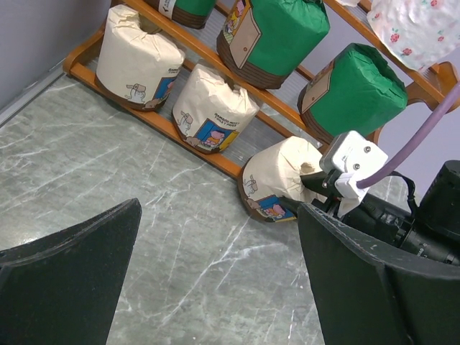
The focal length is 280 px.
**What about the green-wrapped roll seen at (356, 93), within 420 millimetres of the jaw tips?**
Yep.

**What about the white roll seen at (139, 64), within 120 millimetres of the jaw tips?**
Nope.

